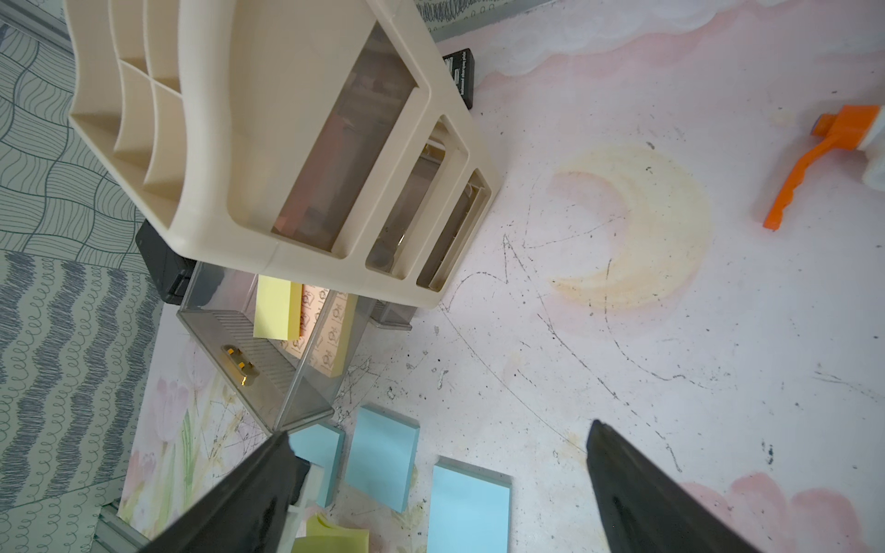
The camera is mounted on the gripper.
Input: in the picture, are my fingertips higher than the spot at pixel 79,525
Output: Yes.
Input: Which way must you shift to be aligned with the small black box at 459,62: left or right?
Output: right
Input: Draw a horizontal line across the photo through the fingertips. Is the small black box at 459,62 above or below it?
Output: Above.
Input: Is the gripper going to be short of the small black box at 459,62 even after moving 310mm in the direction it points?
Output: Yes.
